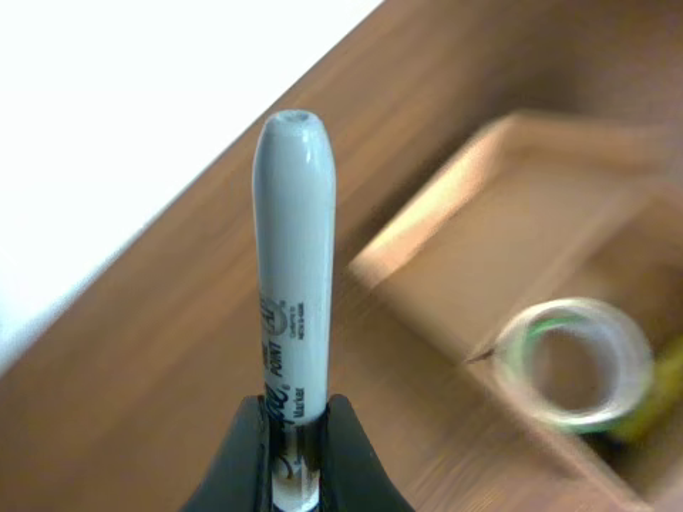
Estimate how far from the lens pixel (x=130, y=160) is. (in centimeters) 43.6
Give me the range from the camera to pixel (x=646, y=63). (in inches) 18.9
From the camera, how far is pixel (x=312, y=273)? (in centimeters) 7.4
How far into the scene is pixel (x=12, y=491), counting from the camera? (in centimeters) 46.2
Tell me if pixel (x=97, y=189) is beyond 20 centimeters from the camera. yes
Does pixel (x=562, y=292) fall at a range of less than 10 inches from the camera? no
